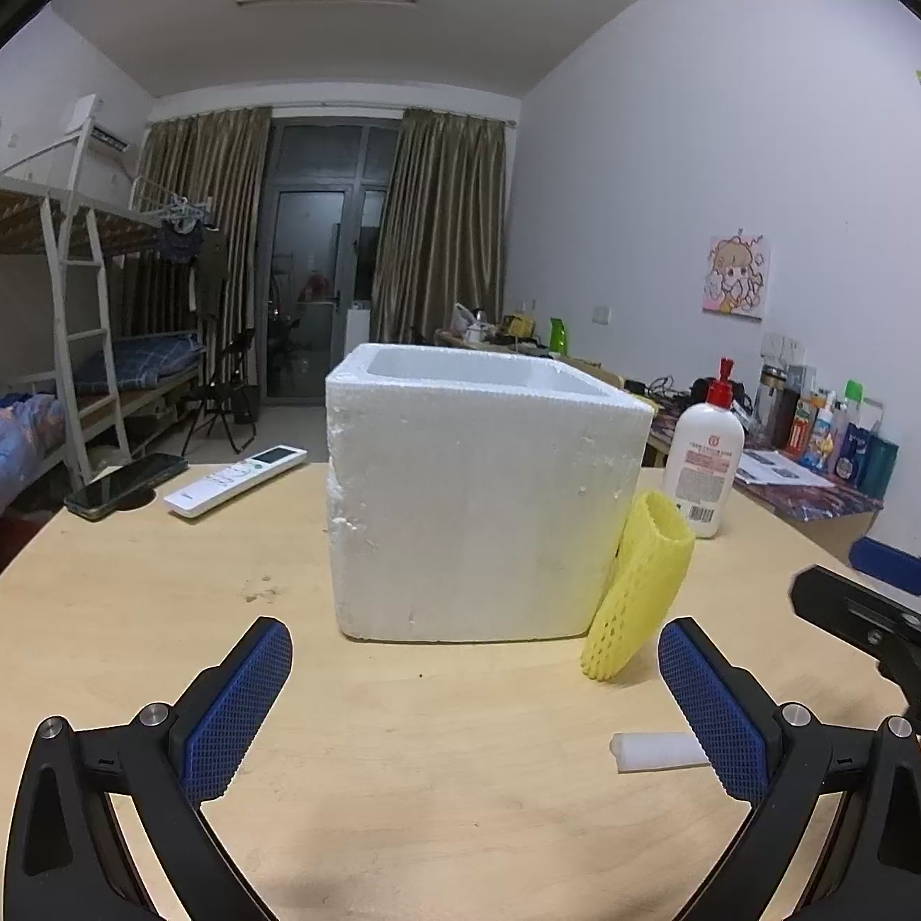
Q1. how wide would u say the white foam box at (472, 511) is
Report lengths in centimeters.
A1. Around 16.7 cm, I'd say.

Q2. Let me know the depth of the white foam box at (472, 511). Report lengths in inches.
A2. Approximately 8.9 in.

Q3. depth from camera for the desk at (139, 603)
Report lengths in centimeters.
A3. 24.1 cm.

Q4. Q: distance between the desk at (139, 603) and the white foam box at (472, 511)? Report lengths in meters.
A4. ~0.254 m

